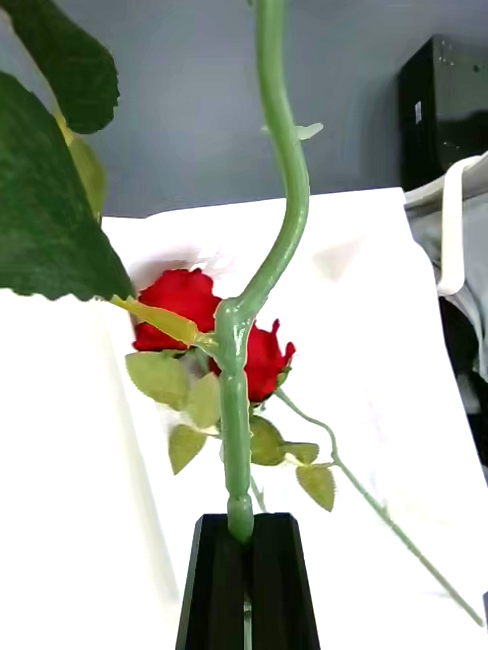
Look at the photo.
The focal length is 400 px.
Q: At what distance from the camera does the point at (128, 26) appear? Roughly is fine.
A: Around 1.24m.
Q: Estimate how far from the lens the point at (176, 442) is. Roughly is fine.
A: Around 0.36m.
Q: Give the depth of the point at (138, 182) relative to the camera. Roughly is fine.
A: Around 1.18m.
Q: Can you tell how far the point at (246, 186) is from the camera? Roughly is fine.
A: Around 1.32m.
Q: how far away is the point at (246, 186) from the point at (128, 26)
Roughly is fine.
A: Around 0.61m.
